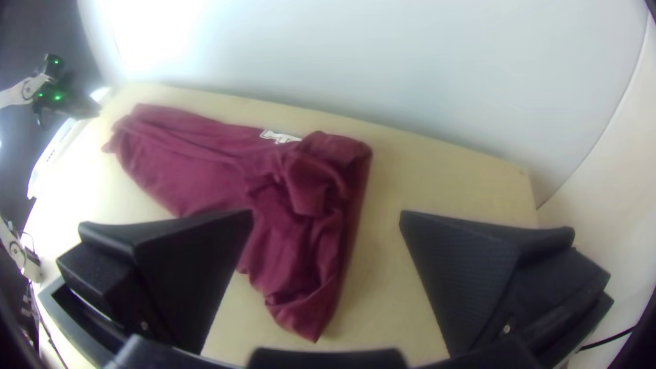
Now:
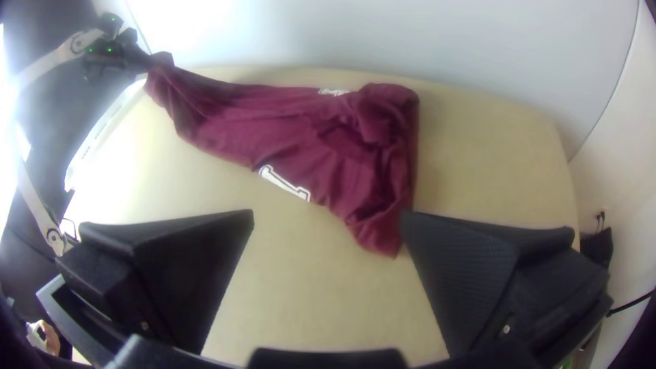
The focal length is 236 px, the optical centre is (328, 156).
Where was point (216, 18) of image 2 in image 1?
[178, 31]
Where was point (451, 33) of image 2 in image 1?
[423, 70]
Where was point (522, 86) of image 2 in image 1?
[498, 131]
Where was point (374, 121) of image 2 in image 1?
[306, 188]
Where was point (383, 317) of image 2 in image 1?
out of view
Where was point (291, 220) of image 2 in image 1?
hidden
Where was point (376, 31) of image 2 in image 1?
[337, 62]
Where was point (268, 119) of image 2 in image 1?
[204, 163]
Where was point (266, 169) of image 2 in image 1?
hidden
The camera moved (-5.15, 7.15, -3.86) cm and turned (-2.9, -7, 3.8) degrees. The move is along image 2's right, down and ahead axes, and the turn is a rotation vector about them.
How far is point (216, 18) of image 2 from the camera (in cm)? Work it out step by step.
In image 1: (178, 31)
Lens distortion: too large to triangulate
Depth by eye ≈ 60.6 cm
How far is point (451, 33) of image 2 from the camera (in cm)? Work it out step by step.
In image 1: (423, 70)
Lens distortion: too large to triangulate
Depth by eye ≈ 42.8 cm
